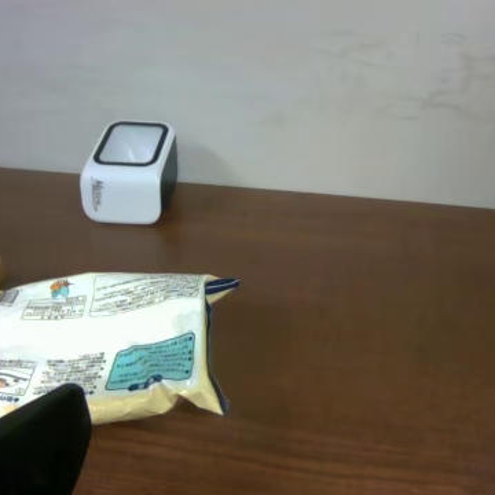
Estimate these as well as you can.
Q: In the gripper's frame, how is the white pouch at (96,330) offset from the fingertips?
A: Left: 5.8 in, down: 4.4 in and forward: 7.3 in
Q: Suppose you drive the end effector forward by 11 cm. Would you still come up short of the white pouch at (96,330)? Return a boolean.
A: True
